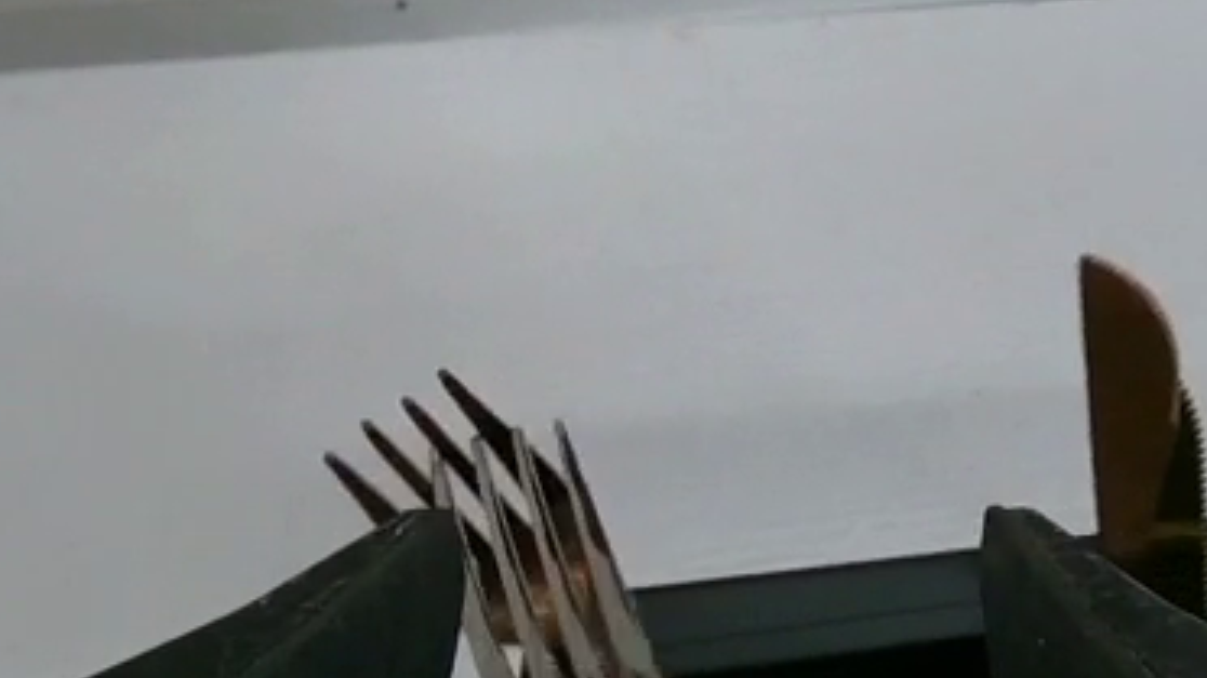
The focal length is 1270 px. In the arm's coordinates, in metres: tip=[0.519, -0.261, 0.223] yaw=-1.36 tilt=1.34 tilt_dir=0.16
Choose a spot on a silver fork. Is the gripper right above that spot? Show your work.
Silver fork: at (553, 637)
Going straight down, the gripper lands at: (662, 630)
Error right in the image ~ -0.016 m
Error up in the image ~ -0.002 m
Image right, in the arm's axes = (cos(yaw), sin(yaw)) = (cos(-1.36), sin(-1.36)) = (0.209, -0.978)
Image up, in the arm's axes = (-sin(yaw), cos(yaw)) = (0.978, 0.209)
Move = error right * image right + error up * image up = -0.016 * (0.209, -0.978) + (-0.002) * (0.978, 0.209) = (-0.005, 0.015) m
Goal = tip + move = (0.519, -0.261) + (-0.005, 0.015) = (0.514, -0.246) m
Length of the move = sqrt((-0.005)**2 + 0.015**2) = 0.016 m
Lined up (within 0.02 m)? 0.016 < 0.02, so yes
